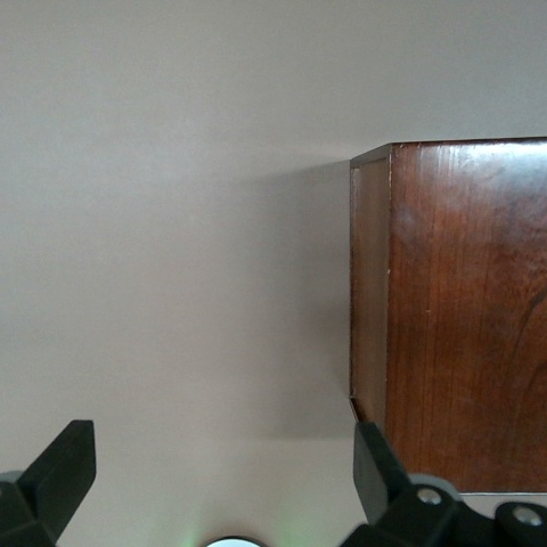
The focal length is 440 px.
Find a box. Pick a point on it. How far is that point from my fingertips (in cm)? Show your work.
Where the fingertips would meet: pixel (224, 445), depth ~ 16.4 cm
Box: pixel (488, 309), depth ~ 40.2 cm
Ahead = object depth - fingertip depth = 40.2 - 16.4 = 23.8 cm
Right of the fingertips ~ 22.7 cm
Down from the fingertips ~ -3.4 cm
Straight-line distance = sqrt(ahead**2 + right**2 + down**2) = sqrt(23.8**2 + 22.7**2 + (-3.4)**2) = 33.1 cm
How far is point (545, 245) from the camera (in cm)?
38.9
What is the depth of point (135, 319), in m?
0.65
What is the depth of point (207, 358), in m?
0.65
